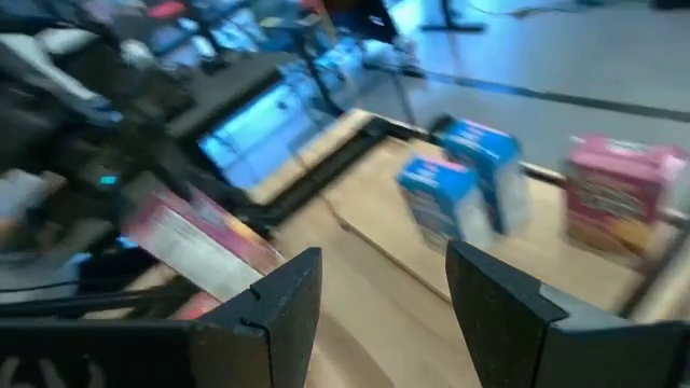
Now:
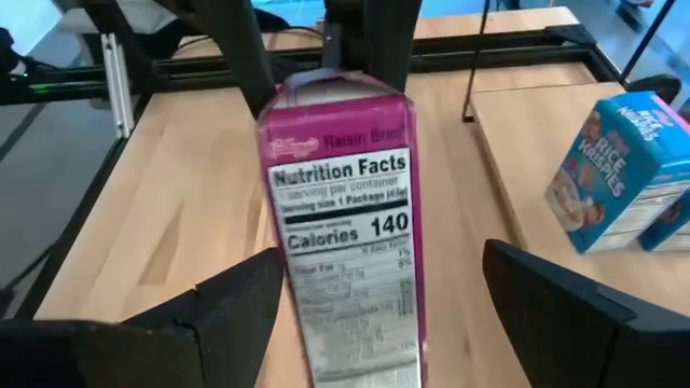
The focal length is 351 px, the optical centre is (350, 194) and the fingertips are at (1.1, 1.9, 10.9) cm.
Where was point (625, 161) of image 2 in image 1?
[437, 203]
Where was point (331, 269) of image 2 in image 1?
out of view
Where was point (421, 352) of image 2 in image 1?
out of view
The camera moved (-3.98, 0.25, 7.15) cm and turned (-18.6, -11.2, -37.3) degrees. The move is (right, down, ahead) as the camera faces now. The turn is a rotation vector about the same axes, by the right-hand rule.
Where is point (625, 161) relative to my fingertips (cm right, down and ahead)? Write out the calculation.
Same point in image 1: (437, 203)
Lens distortion: small
Corrected for the turn = (437, 203) rotated by (18.6, 11.2, 37.3) degrees = (524, 171)
Parallax in x = 524 − 625 = -101 px
Pixels from centre = 524 − 350 = 174 px
Depth = (focal length × move right − pixels from centre × move ahead) / parallax = (351 × (-3.98) − 174 × 7.15) / (-101) = (-1396.98 − 1244.1) / (-101) = -2641.08 / (-101) = 26.1 cm
Right of the camera ≈ 20.8 cm
Down from the camera ≈ -2.5 cm
Offset = (right, down, depth) − fingertips = (20.8, -2.5, 26.1) − (1.1, 1.9, 10.9) = (19.7, -4.4, 15.2) cm
Would the fingertips close on that exact spot? no
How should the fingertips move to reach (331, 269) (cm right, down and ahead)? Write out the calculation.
Same point in image 1: out of view, so can't triangulate
Depth by eye ≈ 10.1 cm
Right of the camera = (x − centre x) × depth / focal length = (331 − 350) × 10.1 / 351 = -0.5 cm
Down from the camera = (y − centre y) × depth / focal length = (269 − 194) × 10.1 / 351 = 2.2 cm
Offset = (right, down, depth) − fingertips = (-0.5, 2.2, 10.1) − (1.1, 1.9, 10.9) = (-1.6, 0.3, -0.8) cm
Would the fingertips close on that exact spot? yes
